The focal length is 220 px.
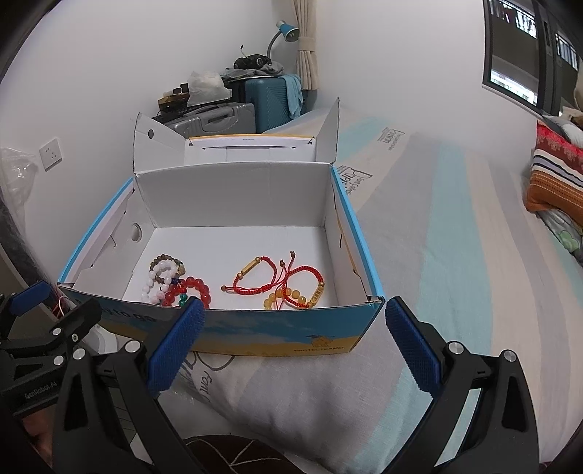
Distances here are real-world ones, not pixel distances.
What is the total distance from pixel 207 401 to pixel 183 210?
308mm

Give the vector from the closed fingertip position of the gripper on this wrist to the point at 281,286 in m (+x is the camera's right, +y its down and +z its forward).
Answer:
(-0.024, 0.029, 0.169)

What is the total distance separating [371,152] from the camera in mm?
775

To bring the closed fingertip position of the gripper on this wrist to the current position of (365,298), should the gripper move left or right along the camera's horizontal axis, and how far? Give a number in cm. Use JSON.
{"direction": "right", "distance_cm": 5.6}

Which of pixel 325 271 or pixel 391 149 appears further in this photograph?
pixel 391 149

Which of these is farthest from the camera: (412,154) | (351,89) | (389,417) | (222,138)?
(351,89)

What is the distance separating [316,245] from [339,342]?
181 mm

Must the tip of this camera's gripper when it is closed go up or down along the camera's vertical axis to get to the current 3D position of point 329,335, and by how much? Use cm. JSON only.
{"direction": "down", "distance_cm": 5.2}

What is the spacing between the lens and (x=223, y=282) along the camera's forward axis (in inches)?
11.76

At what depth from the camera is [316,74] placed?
104.1cm

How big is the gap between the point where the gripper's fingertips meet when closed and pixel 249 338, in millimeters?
91

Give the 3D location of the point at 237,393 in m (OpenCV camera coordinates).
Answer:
(-0.069, 0.175, 0.201)

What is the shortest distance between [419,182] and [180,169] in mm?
631

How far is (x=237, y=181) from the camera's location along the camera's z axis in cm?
33.1

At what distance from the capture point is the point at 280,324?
165 mm

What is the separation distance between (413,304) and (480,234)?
0.329 metres

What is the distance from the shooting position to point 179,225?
0.379 metres

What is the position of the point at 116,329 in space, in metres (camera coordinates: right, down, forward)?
(-0.227, 0.115, 0.195)

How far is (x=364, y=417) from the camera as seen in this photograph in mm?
173

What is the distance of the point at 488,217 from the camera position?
48.2 centimetres

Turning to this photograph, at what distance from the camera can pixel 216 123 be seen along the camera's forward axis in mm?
755

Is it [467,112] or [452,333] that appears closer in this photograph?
[452,333]

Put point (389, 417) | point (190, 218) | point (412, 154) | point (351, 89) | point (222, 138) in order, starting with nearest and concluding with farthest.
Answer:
point (389, 417), point (190, 218), point (222, 138), point (412, 154), point (351, 89)

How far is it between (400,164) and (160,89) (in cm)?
103.5

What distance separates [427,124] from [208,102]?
1.103 metres

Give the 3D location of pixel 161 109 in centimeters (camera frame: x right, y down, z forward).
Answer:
(-58.7, -54.8, 71.5)

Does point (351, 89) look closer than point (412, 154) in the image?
No
